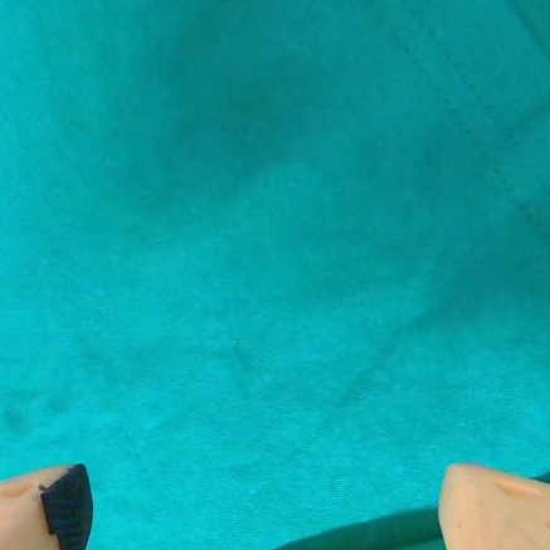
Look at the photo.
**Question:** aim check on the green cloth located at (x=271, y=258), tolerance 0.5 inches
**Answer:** no

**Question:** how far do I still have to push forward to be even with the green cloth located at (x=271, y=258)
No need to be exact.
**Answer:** About 0.06 metres, forward only.

